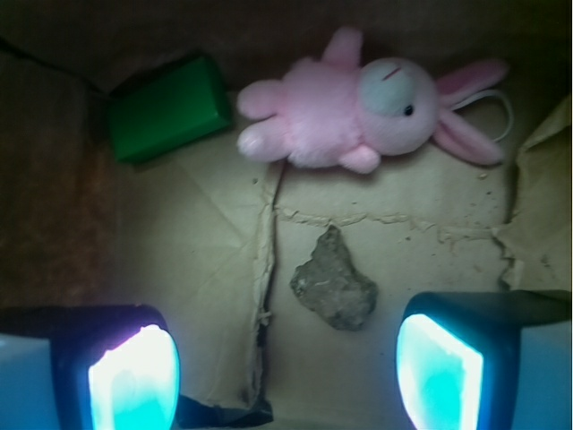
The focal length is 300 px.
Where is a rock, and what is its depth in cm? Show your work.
Location: (327, 284)
Edges: (310, 259), (374, 307)
Apparent size = √((374 − 310)² + (307 − 259)²) = 80 px
Real size ≈ 3.1 cm
Depth = focal length × real size / apparent size = 300 × 3.1 / 80 = 11.6 cm
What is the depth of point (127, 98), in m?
0.143
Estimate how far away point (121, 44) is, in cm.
11.9
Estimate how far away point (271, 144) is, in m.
0.112
